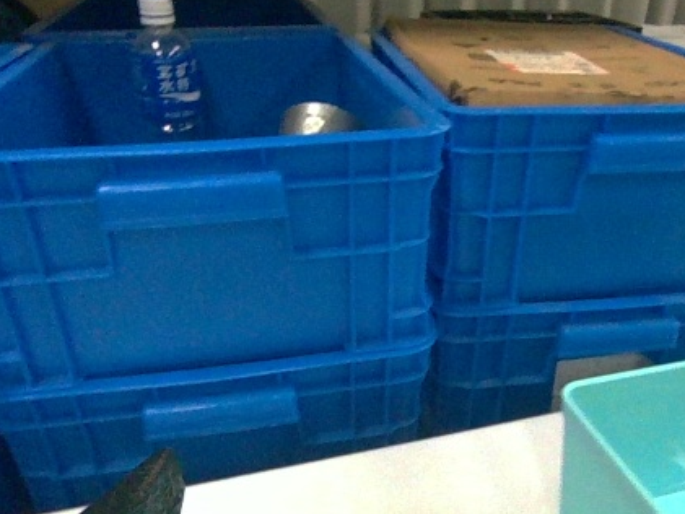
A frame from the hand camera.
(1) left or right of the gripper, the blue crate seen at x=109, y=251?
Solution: left
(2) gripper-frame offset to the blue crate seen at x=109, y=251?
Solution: 17.6cm to the left, 9.8cm down, 27.7cm forward.
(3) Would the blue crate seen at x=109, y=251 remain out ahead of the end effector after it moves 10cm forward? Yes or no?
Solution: Yes.
